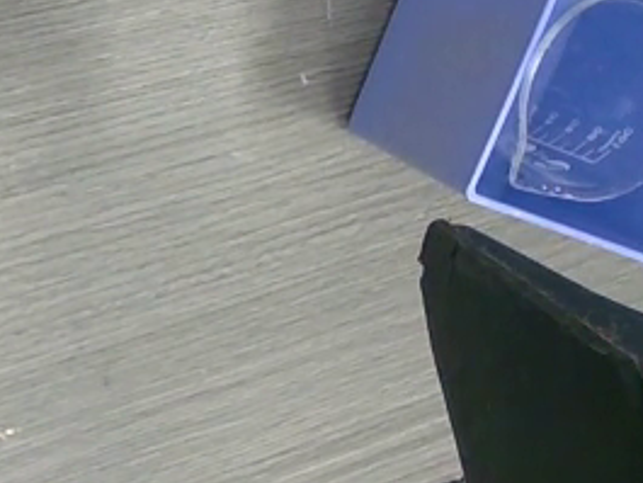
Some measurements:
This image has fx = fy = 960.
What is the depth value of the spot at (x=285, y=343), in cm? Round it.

~33 cm

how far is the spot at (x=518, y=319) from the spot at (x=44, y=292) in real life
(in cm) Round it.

~20 cm

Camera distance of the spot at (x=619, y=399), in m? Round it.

~0.10 m

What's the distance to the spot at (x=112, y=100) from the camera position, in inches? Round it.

~11 in

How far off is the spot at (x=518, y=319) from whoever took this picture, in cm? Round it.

~12 cm

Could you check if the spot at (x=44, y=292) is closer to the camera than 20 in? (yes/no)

Yes

